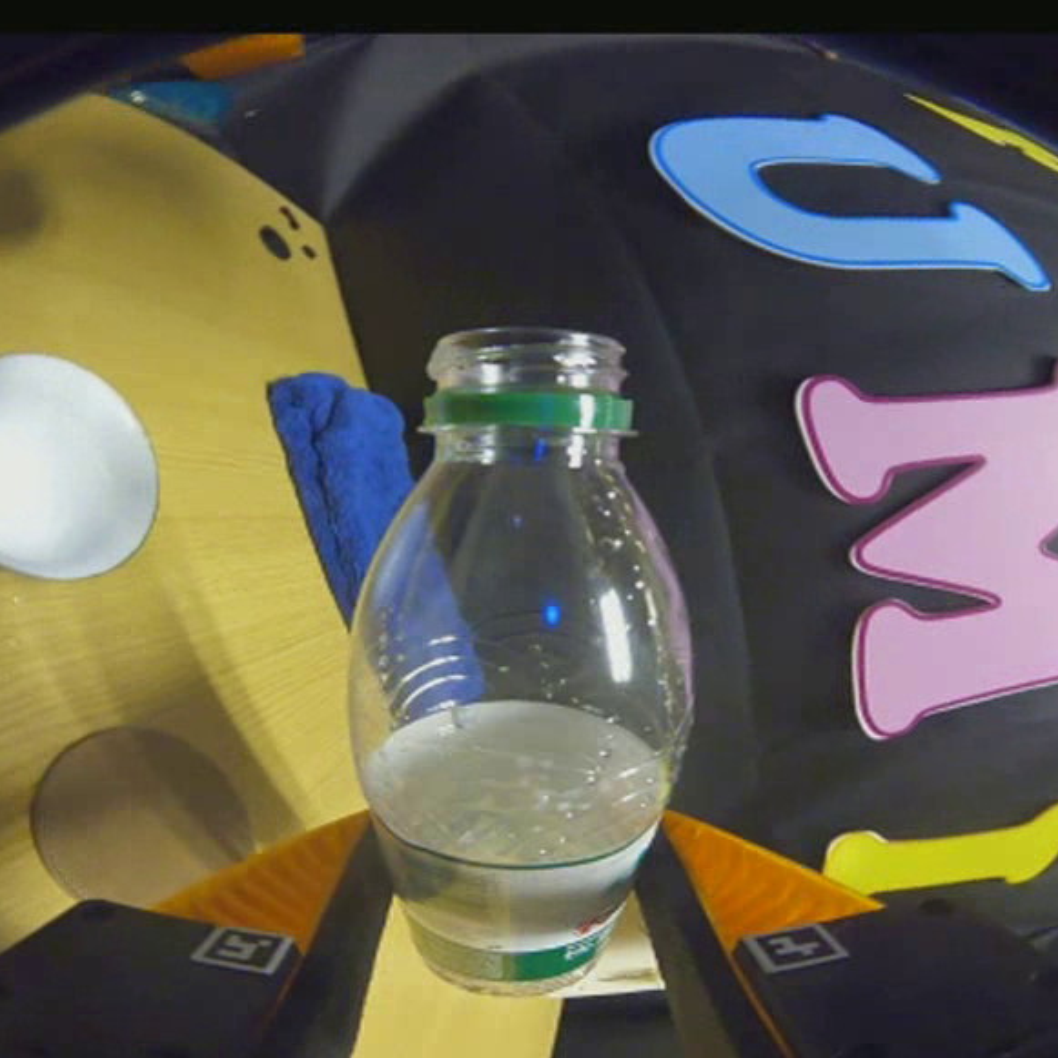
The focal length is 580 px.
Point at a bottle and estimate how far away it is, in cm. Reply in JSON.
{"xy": [521, 612], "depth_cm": 8.6}
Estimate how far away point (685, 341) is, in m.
0.41
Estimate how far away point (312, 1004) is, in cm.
6.2
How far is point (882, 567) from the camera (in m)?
0.41
